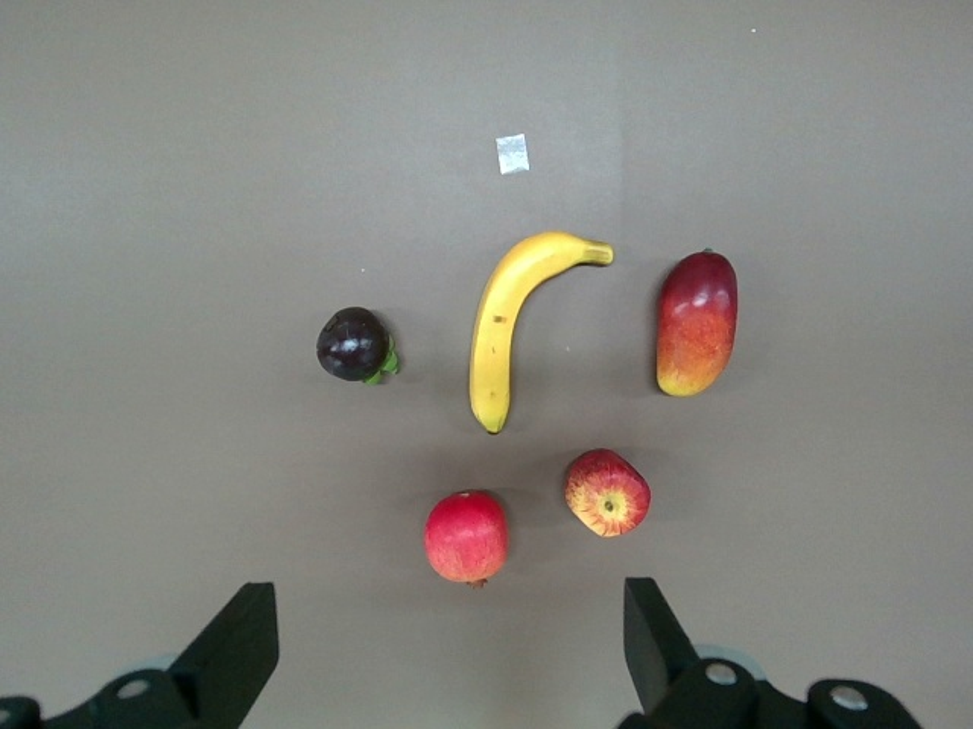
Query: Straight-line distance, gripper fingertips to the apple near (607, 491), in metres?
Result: 0.342
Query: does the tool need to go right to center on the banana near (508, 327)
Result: yes
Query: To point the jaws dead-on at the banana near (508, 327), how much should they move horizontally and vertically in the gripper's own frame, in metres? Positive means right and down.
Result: (0.024, -0.070)
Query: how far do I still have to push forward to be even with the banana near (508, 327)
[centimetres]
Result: 33.7
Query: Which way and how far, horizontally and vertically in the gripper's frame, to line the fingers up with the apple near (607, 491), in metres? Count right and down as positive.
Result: (0.106, 0.066)
